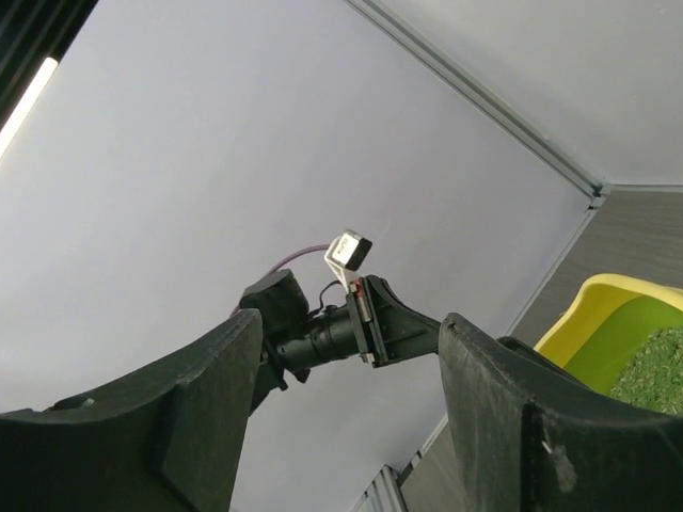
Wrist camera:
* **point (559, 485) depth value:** 2.4 inches.
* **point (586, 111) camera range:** 28.0 inches.
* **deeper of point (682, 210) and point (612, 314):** Point (682, 210).
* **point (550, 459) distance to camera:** 2.5 inches.
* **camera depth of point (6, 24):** 89.9 inches.
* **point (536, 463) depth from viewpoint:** 2.7 inches.
